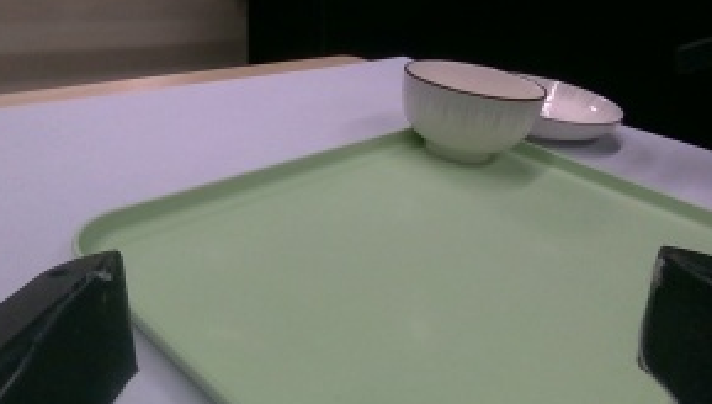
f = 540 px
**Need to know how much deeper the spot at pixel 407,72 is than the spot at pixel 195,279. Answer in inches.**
6.9

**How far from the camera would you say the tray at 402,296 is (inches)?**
10.6

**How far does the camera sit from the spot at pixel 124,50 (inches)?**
61.3

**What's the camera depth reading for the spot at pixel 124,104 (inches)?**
18.3

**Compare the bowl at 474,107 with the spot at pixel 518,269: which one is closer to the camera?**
spot at pixel 518,269

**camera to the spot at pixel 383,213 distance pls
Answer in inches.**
13.7

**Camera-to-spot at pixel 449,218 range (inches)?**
13.9

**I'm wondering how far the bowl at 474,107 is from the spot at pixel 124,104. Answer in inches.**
11.7

